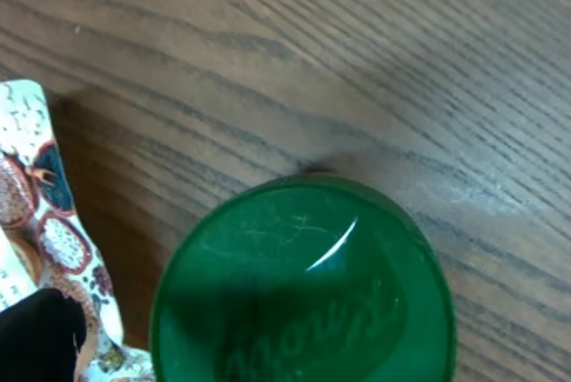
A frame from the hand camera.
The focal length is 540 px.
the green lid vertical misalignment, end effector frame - 1.6 cm down
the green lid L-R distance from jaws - 0.8 cm left
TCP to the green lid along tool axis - 1.2 cm
